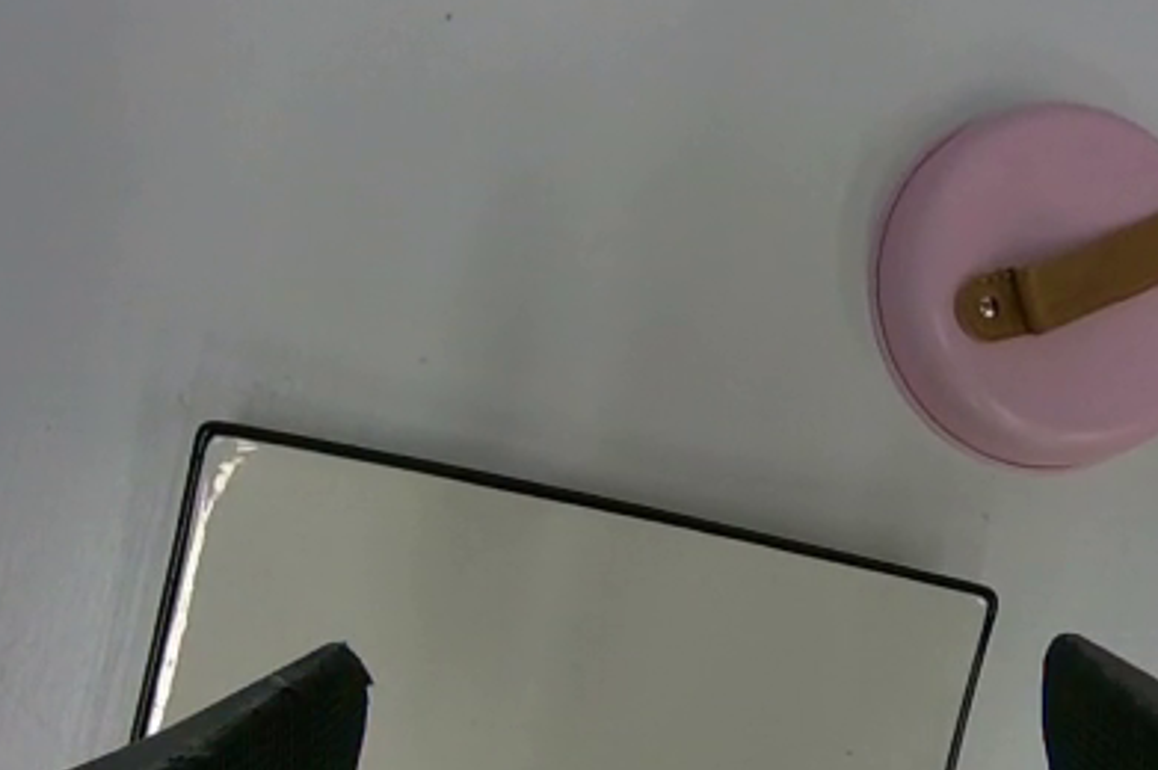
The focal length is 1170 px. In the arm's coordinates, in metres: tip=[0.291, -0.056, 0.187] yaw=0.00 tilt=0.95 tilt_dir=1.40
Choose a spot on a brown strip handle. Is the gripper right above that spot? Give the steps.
Brown strip handle: pixel (1038, 294)
Going straight down, the gripper lands at: (559, 621)
Offset right in the image ≈ 0.128 m
Offset up in the image ≈ 0.088 m
Image right, in the arm's axes = (cos(yaw), sin(yaw)) = (cos(0.00), sin(0.00)) = (1.000, 0.000)
Image up, in the arm's axes = (-sin(yaw), cos(yaw)) = (0.000, 1.000)
Move = offset right × image right + offset up × image up = 0.128 × (1.000, 0.000) + 0.088 × (0.000, 1.000) = (0.128, 0.088) m
Target = tip + move = (0.291, -0.056) + (0.128, 0.088) = (0.419, 0.032) m
Distance to move = √(0.128² + 0.088²) = 0.155 m
Lined up (within 0.02 m)? 0.155 ≥ 0.02, so no
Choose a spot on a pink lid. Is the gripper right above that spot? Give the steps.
Pink lid: pixel (1032, 182)
Going straight down, the gripper lands at: (559, 621)
Offset right in the image ≈ 0.133 m
Offset up in the image ≈ 0.123 m
Image right, in the arm's axes = (cos(yaw), sin(yaw)) = (cos(0.00), sin(0.00)) = (1.000, 0.000)
Image up, in the arm's axes = (-sin(yaw), cos(yaw)) = (0.000, 1.000)
Move = offset right × image right + offset up × image up = 0.133 × (1.000, 0.000) + 0.123 × (0.000, 1.000) = (0.133, 0.123) m
Target = tip + move = (0.291, -0.056) + (0.133, 0.123) = (0.424, 0.067) m
Distance to move = √(0.133² + 0.123²) = 0.181 m
Lined up (within 0.02 m)? 0.181 ≥ 0.02, so no
